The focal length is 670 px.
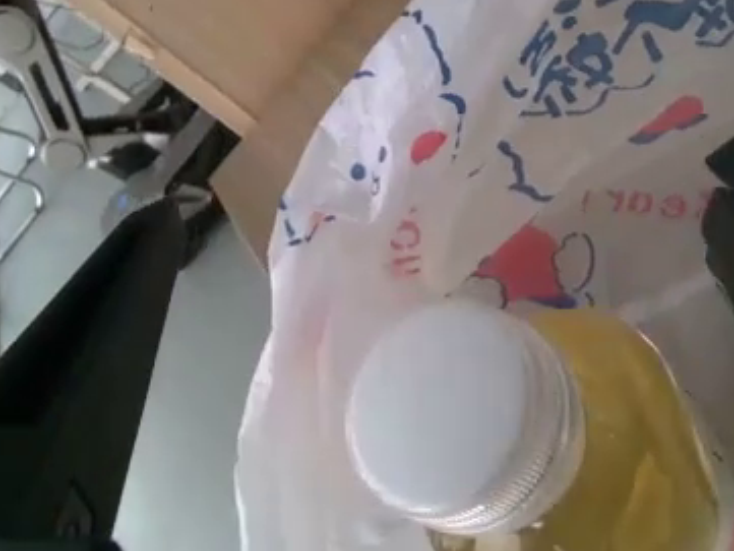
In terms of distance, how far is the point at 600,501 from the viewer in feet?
0.401

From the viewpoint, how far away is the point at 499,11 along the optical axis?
0.509 feet

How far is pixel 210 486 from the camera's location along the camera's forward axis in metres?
1.409

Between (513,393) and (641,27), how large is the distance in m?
0.168

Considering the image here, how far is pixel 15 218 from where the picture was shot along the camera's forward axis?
103.05 inches

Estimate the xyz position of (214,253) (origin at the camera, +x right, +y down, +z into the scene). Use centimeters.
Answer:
(-40.0, -6.0, 176.9)

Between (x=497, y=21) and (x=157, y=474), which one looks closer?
(x=497, y=21)

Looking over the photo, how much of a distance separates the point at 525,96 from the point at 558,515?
159 mm

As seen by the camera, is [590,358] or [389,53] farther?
[389,53]

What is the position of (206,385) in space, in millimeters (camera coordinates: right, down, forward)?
(-368, 252, 1556)

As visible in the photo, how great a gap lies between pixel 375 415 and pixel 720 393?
0.185 metres

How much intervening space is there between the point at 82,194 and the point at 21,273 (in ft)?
1.147

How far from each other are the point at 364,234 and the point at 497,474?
0.342ft

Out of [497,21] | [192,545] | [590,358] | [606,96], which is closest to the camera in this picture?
[590,358]

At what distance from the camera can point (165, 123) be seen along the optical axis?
1.705m

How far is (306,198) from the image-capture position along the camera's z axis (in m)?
0.197

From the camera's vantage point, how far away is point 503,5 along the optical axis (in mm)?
154

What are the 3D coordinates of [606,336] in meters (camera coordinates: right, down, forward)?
(0.051, 0.013, 0.140)

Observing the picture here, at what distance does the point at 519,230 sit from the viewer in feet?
0.943

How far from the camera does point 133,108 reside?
179.0 centimetres

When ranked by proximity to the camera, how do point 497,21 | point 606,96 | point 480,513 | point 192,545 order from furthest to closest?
point 192,545, point 606,96, point 497,21, point 480,513

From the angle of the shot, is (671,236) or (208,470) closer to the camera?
(671,236)

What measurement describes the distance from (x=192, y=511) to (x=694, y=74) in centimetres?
138.9
